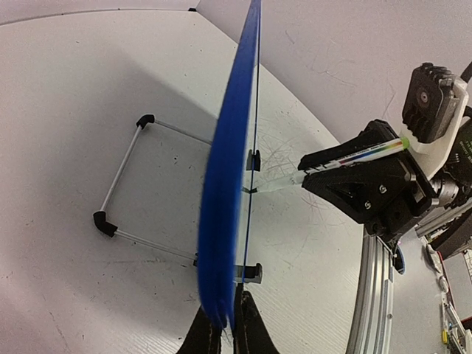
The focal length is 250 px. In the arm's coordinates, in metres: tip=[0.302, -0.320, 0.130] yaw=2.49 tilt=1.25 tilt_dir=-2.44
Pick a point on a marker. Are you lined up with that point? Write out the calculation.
Marker: pixel (386, 149)
Going straight down, the gripper lands at: (146, 324)
Gap right in the picture ~ 0.106 m
Gap up in the picture ~ 0.102 m
Picture right, in the arm's axes = (cos(yaw), sin(yaw)) = (cos(2.49), sin(2.49)) = (-0.795, 0.606)
Picture up, in the arm's axes = (-sin(yaw), cos(yaw)) = (-0.606, -0.795)
Move = gap right * picture right + gap up * picture up = 0.106 * (-0.795, 0.606) + 0.102 * (-0.606, -0.795) = (-0.146, -0.017) m
Goal = tip + move = (0.302, -0.320) + (-0.146, -0.017) = (0.156, -0.337) m
Length of the move = sqrt((-0.146)**2 + (-0.017)**2) = 0.147 m
Lined up (within 0.02 m)? 0.147 >= 0.02, so no
